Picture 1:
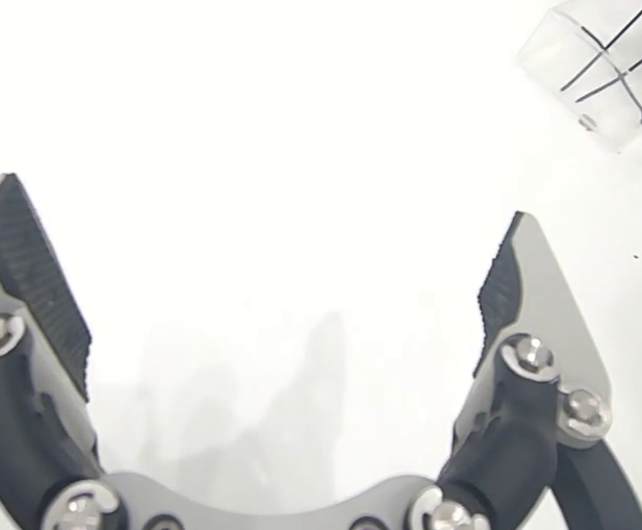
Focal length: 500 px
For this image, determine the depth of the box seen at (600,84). From the viewpoint of this photo, the box seen at (600,84) is 347 millimeters away.
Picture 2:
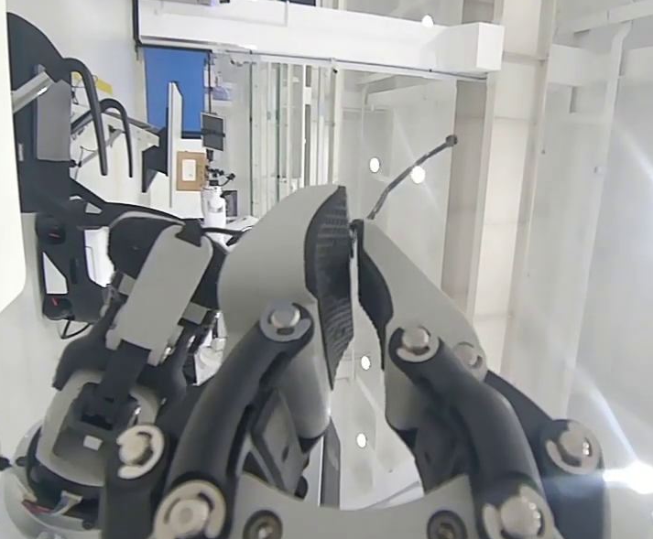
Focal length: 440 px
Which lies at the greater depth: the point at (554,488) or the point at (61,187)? Ranking the point at (554,488) and the point at (61,187) by depth, the farther comes out as the point at (61,187).
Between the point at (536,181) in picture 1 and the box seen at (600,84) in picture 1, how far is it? In the real scene, the box seen at (600,84) in picture 1 and the point at (536,181) in picture 1 are separated by 121 millimeters, point to point.
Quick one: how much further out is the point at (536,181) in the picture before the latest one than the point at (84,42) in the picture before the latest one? Depth-wise, the point at (536,181) in the picture before the latest one exceeds the point at (84,42) in the picture before the latest one by 40 millimeters.
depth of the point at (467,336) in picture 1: The camera is separated from the point at (467,336) in picture 1 by 231 millimeters.
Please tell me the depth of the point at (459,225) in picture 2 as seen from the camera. Measured from the camera, the point at (459,225) in picture 2 is 5020 millimeters away.
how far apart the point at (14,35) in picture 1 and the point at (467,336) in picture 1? Taking depth into account, the point at (14,35) in picture 1 and the point at (467,336) in picture 1 are 277 millimeters apart.
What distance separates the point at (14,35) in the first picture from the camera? Seen from the camera, the point at (14,35) in the first picture lies at a depth of 238 millimeters.
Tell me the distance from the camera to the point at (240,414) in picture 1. The camera depth at the point at (240,414) in picture 1 is 189 millimeters.
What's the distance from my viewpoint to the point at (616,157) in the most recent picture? From the lens, the point at (616,157) in the most recent picture is about 3453 millimeters away.
